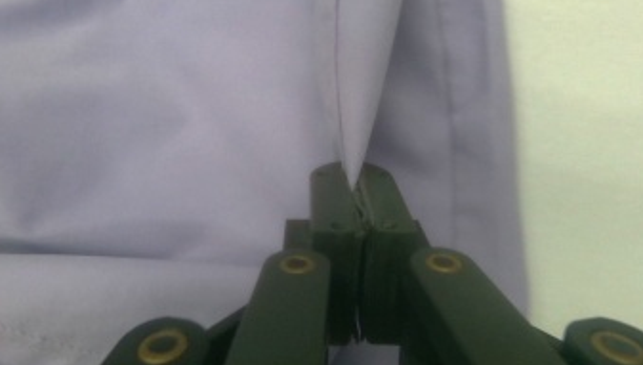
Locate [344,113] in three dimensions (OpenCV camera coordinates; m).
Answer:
(0.005, -0.017, 0.100)

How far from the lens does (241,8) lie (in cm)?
13.2

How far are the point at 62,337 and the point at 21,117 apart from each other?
0.074 metres

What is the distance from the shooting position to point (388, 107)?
118mm

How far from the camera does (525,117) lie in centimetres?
14.2

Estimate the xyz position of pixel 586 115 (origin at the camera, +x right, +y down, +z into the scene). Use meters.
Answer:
(0.088, -0.022, 0.139)

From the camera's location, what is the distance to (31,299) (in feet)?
0.359

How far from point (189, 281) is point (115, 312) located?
0.021m

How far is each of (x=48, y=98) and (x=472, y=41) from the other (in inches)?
5.41

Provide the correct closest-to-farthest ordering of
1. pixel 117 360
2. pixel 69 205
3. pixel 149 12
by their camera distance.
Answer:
pixel 117 360 → pixel 69 205 → pixel 149 12

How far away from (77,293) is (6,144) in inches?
2.35

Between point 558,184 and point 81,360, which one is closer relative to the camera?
point 81,360

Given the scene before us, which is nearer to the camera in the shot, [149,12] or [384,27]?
[384,27]

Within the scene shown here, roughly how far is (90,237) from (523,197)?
133 millimetres

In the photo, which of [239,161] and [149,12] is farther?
[149,12]

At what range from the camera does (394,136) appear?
11.6 cm

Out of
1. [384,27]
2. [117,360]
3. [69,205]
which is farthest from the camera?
[69,205]

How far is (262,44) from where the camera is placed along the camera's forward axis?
12.5cm

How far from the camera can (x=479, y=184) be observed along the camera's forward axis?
0.111 metres

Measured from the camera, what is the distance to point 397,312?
78 millimetres

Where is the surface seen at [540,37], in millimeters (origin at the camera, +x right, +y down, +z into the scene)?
(77, -51, 146)

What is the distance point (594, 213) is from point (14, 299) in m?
0.173

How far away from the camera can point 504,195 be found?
4.41 inches
